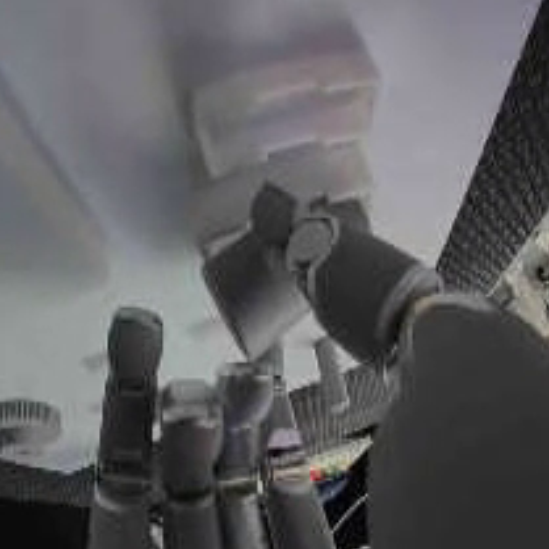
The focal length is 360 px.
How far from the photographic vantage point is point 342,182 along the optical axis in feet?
0.415

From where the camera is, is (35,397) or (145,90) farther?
(35,397)

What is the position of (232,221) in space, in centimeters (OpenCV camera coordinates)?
(-1.7, -1.8, 14.8)

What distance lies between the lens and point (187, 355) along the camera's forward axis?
0.725ft

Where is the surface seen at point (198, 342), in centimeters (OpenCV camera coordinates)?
(-4.7, 3.2, 21.2)

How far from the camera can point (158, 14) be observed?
0.088 metres

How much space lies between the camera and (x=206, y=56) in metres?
0.100

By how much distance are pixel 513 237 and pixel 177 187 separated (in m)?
0.238

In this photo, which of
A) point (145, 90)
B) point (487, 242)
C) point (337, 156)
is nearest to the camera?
point (145, 90)

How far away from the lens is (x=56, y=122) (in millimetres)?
99

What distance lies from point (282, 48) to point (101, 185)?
0.231ft

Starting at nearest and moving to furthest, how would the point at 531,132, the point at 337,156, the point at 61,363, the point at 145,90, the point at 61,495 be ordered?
the point at 145,90 → the point at 337,156 → the point at 531,132 → the point at 61,363 → the point at 61,495

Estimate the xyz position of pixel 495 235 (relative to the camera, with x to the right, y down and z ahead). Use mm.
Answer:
(155, -29, 221)

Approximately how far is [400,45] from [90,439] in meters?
0.325

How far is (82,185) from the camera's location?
0.387 feet

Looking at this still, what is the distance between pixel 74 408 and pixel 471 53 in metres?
0.283

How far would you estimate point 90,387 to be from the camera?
217mm

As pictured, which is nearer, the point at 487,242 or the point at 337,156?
the point at 337,156

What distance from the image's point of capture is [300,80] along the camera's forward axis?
103 mm

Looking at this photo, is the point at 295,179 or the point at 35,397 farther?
the point at 35,397

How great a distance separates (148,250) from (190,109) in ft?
0.189

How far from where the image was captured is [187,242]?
0.504 ft

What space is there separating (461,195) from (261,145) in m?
0.116
